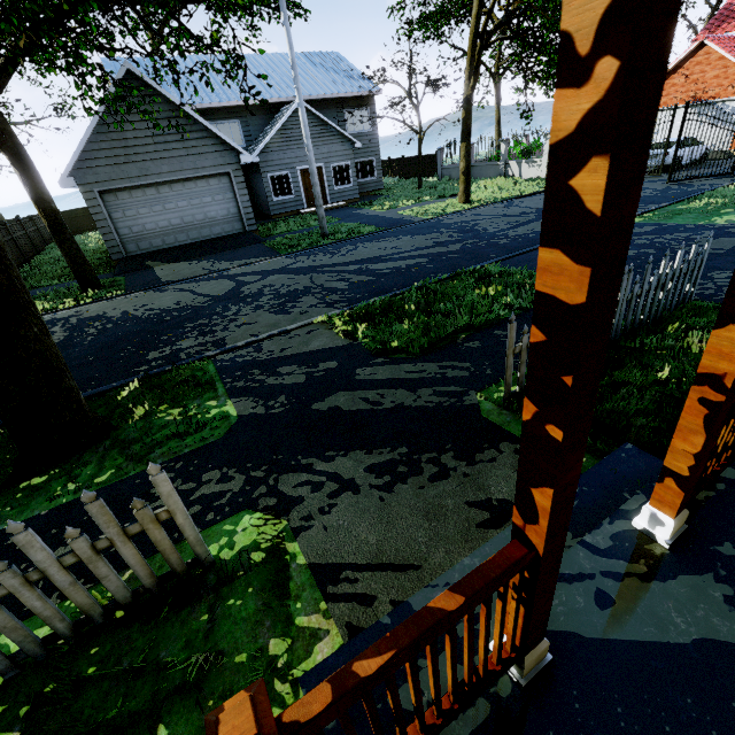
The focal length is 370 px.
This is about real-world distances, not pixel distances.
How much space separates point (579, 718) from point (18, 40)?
1482cm

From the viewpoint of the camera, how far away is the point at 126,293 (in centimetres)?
1172

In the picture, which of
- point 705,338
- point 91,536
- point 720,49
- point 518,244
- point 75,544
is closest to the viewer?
point 75,544

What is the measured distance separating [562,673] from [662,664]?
0.45 metres

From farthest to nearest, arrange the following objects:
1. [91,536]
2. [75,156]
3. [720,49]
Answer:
[720,49], [75,156], [91,536]

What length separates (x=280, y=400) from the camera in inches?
195

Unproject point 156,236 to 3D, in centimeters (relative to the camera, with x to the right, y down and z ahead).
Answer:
(-881, -550, 1536)

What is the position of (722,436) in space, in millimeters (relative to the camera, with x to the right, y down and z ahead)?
(2031, 397, 2100)

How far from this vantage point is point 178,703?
2150mm

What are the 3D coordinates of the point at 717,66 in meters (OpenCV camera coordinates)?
(19.09, -16.46, 20.06)

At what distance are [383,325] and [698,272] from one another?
4.72 m

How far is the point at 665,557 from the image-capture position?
6.83 feet

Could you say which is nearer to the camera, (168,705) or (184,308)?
(168,705)

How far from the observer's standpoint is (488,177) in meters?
24.4

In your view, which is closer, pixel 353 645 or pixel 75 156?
pixel 353 645

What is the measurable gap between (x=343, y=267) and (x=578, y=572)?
10.0m

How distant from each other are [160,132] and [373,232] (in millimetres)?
8955

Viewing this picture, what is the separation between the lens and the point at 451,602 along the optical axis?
1156 mm

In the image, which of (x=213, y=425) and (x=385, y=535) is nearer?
(x=385, y=535)

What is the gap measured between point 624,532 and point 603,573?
343 mm

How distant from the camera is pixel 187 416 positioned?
16.3 ft

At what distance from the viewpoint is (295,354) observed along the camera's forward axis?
6191mm

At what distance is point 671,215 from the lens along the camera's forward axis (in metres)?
11.0
